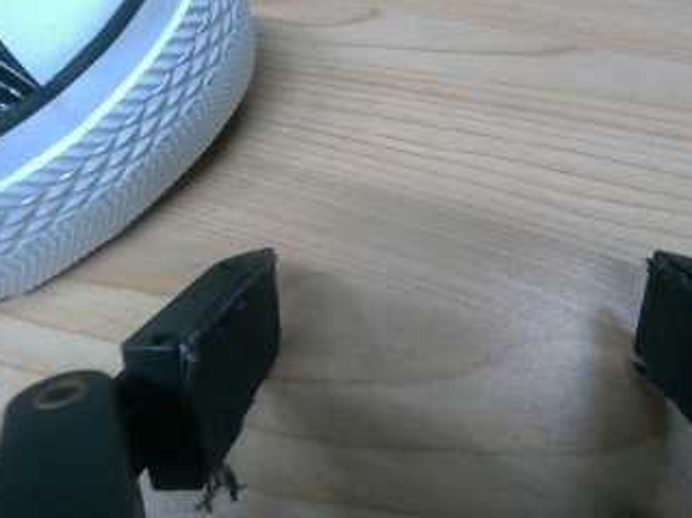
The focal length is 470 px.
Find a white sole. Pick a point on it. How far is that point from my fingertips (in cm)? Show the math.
Where the fingertips would meet: pixel (448, 284), depth ≈ 11.2 cm
White sole: pixel (31, 224), depth ≈ 9.5 cm
Ahead = object depth - fingertip depth = 9.5 - 11.2 = -1.7 cm
Right of the fingertips ≈ -8.6 cm
Down from the fingertips ≈ -1.3 cm
Straight-line distance = √(ahead² + right² + down²) = √((-1.7)² + (-8.6)² + (-1.3)²) = 8.9 cm
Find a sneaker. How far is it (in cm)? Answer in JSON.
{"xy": [100, 81], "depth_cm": 9.1}
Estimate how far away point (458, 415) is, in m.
0.097
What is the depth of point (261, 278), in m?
0.084
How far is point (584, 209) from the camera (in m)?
0.121
